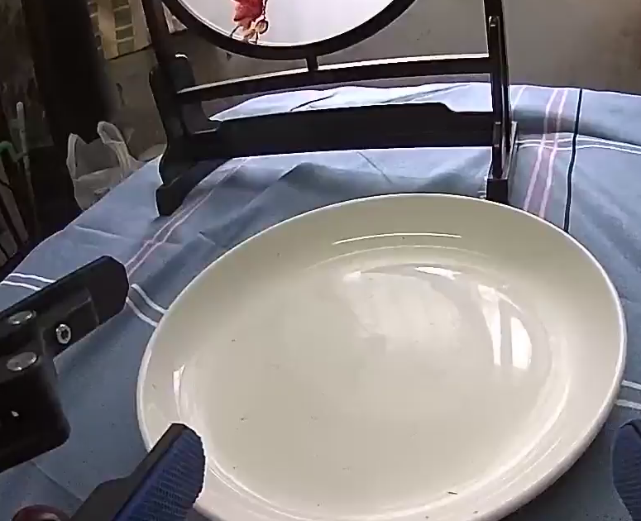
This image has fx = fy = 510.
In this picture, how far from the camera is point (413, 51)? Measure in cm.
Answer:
I'd estimate 108.4 centimeters.
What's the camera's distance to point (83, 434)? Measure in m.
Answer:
That's 0.276 meters.
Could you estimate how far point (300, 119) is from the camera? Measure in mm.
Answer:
About 489 millimeters.
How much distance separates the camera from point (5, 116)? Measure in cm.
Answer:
The depth is 158.0 centimeters.
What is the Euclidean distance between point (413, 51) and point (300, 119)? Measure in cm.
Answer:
Just about 72.1 centimeters.
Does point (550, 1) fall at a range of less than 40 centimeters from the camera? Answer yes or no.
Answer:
no
